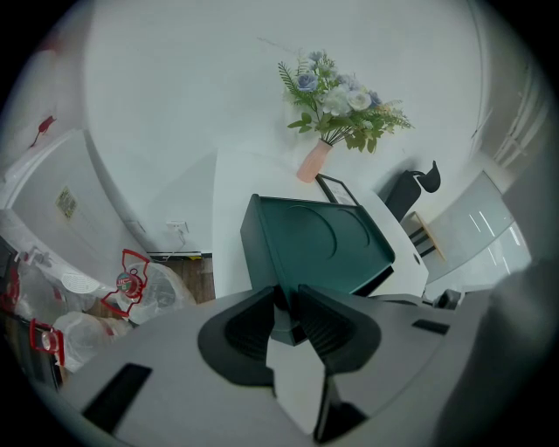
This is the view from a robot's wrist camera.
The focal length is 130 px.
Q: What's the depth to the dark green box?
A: Around 15.8 cm.
